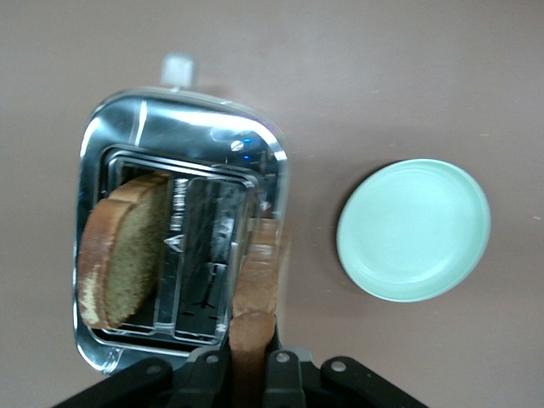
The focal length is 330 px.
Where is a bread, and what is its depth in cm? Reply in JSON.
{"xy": [125, 229], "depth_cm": 21.3}
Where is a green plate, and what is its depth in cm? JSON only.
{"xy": [414, 225], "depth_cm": 44.5}
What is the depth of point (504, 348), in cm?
51.6
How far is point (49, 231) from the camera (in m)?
0.43
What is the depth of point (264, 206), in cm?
24.1
